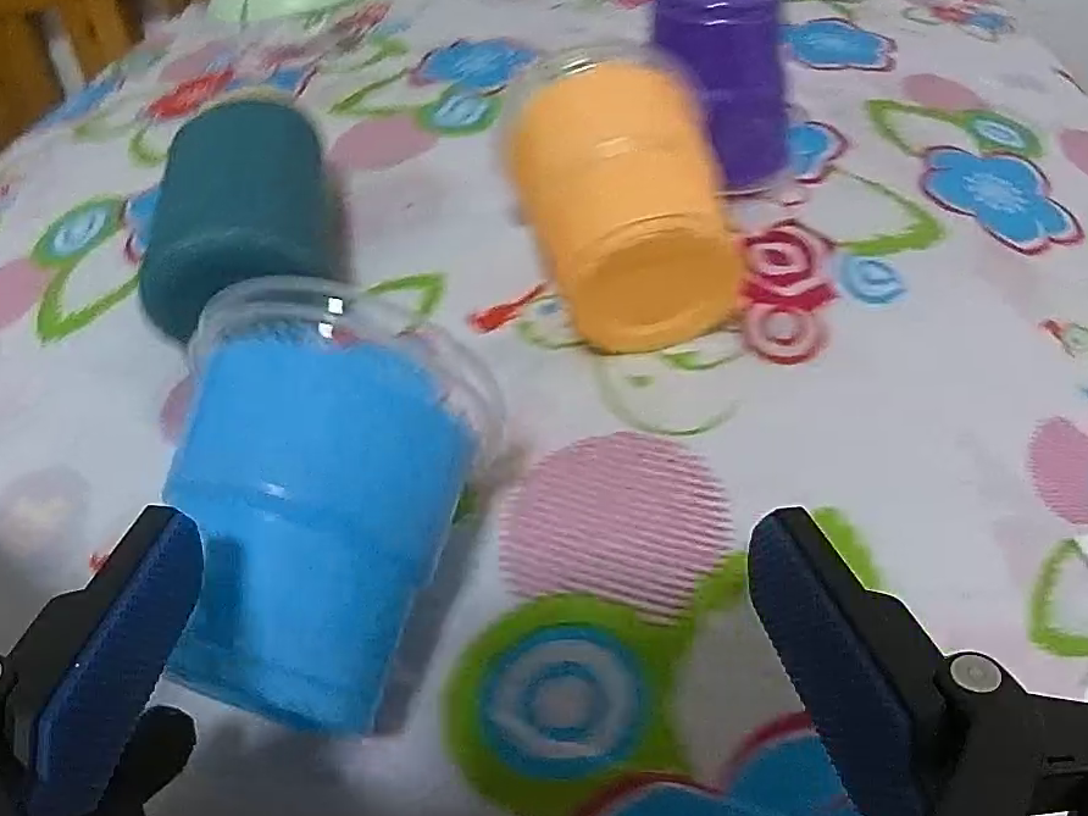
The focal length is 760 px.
Moving straight from the camera at a steady speed, which of the blue cup at (333,443) or the dark teal cup at (245,195) would be reached sooner? Answer in JSON.
Answer: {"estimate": "the blue cup"}
If the blue cup at (333,443) and the orange cup at (611,161) swapped places, would the blue cup at (333,443) look smaller to the camera afterward? Answer in JSON.
Answer: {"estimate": "yes"}
From the camera's perspective, is 'to the right of the orange cup at (611,161)' a wrong description of where the dark teal cup at (245,195) is? Answer in JSON.
Answer: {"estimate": "yes"}
Would the purple cup at (712,14) get closer to the centre if the camera's view shifted right? Answer in JSON.
Answer: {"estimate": "yes"}
If a pointer landed on the purple cup at (712,14) when it was meant for the dark teal cup at (245,195), which direction would correct it, right or left? Answer in JSON.
Answer: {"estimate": "left"}
